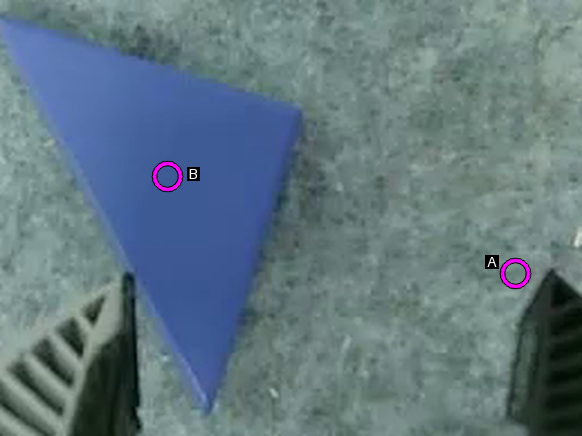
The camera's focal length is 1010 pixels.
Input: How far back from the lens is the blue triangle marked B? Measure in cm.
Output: 14.8
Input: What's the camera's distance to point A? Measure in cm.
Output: 16.9
